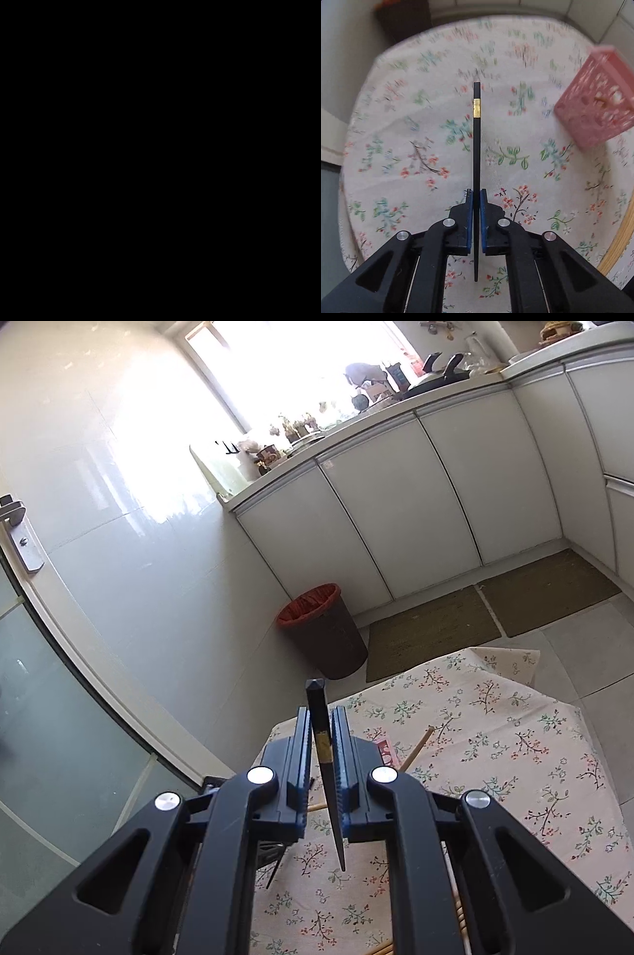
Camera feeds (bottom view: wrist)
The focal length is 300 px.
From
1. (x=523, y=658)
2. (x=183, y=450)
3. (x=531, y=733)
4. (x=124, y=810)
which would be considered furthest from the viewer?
(x=183, y=450)

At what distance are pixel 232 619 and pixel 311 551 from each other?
0.437 m

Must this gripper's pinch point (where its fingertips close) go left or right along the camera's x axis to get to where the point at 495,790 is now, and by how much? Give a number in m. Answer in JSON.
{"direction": "right", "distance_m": 0.221}

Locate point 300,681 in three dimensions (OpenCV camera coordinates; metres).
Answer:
(-0.064, 0.172, 1.164)

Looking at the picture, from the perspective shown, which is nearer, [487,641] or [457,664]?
[457,664]

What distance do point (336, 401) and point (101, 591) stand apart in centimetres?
148.2

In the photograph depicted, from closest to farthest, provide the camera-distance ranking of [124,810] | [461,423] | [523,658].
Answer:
[124,810]
[523,658]
[461,423]

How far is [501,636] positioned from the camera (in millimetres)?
829

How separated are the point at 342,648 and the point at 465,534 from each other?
2.106 ft

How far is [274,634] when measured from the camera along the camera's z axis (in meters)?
1.116

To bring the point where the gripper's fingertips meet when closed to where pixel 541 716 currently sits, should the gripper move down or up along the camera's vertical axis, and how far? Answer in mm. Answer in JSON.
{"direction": "down", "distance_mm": 70}

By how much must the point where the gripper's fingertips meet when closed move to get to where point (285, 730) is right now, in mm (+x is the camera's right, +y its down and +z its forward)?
(-70, 158, 493)

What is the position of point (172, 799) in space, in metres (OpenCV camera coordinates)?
(-0.036, 0.039, 0.060)

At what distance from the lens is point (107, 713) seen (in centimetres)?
40.8

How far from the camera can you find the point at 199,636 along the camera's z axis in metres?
0.790

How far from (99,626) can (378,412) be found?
1.035 metres

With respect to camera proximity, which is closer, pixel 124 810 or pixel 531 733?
pixel 531 733

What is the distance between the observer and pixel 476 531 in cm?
97.1

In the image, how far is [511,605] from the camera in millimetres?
900

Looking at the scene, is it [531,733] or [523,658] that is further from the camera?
[523,658]

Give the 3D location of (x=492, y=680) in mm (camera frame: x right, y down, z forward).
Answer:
(276, 67, 411)

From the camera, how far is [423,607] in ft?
3.974

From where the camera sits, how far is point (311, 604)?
1.203 m

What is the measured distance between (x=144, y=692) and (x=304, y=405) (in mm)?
1635

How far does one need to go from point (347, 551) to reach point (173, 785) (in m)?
0.981

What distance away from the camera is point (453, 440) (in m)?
0.796

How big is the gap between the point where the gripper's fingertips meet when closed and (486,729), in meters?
0.358
